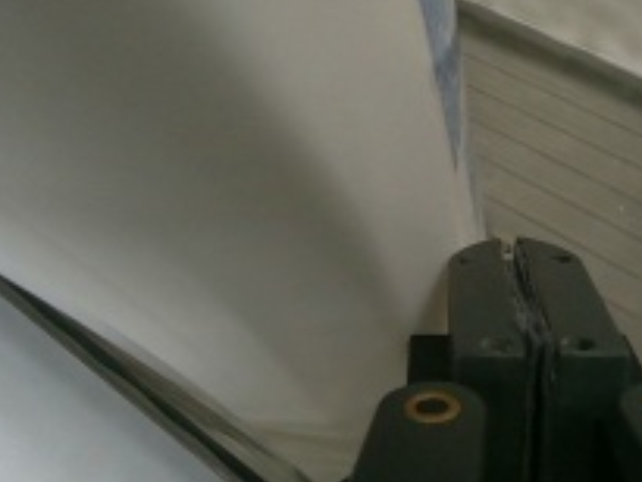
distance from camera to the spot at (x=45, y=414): 19.4 centimetres
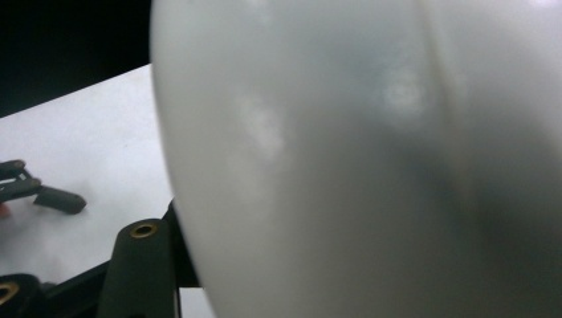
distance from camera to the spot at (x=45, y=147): 35.7 centimetres
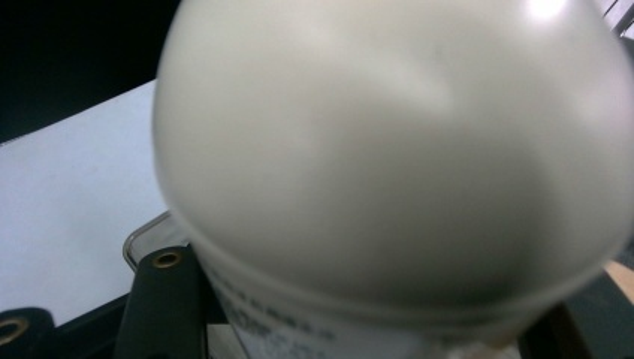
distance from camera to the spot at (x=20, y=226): 25.3 centimetres
